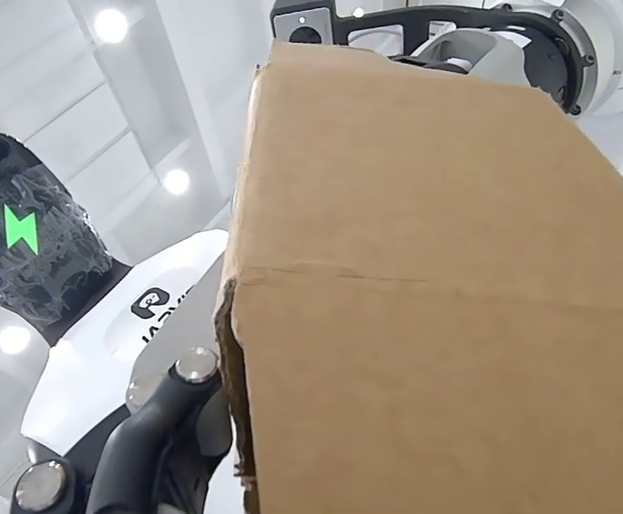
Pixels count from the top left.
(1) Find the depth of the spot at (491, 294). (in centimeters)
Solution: Roughly 8 cm.
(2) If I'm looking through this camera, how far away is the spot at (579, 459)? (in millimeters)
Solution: Roughly 62 mm.
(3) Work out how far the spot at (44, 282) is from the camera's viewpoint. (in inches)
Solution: Roughly 17 in.
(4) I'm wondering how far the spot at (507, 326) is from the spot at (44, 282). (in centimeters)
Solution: Roughly 48 cm.
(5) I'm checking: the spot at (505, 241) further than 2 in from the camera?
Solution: Yes.
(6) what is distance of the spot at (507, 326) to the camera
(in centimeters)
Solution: Roughly 7 cm.
